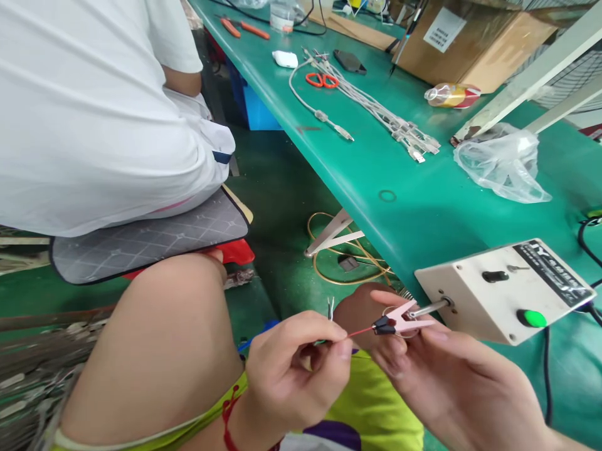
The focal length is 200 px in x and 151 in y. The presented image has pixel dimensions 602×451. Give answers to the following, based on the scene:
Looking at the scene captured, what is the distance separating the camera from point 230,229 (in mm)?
514

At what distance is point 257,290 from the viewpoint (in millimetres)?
944

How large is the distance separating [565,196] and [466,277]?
58.8 centimetres

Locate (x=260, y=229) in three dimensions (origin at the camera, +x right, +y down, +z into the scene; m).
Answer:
(-0.213, 0.031, 1.126)

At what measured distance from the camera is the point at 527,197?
31.5cm

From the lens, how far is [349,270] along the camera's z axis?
99.0 centimetres

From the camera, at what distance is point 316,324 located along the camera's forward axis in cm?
14.5

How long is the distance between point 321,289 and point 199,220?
71.5cm

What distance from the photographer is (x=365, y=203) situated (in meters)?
0.28

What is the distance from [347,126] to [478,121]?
28.6cm

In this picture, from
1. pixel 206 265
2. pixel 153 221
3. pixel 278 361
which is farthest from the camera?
pixel 153 221

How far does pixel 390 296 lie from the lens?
19.0 centimetres

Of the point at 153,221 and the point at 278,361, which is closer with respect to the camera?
the point at 278,361

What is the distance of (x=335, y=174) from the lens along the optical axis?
1.003ft

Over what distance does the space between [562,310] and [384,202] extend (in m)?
0.24

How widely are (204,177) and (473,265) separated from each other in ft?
1.58

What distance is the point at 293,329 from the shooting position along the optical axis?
142 mm

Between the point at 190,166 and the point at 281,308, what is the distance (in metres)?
0.84

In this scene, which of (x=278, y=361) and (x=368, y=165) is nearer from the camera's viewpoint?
(x=278, y=361)

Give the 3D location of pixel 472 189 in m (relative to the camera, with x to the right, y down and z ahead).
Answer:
(0.336, -0.093, 0.340)

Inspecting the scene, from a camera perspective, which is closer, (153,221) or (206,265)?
(206,265)

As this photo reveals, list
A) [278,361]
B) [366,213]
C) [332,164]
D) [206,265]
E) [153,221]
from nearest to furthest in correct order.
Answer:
[278,361] < [366,213] < [332,164] < [206,265] < [153,221]

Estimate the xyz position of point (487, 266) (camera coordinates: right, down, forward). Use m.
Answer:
(0.188, 0.056, 0.174)
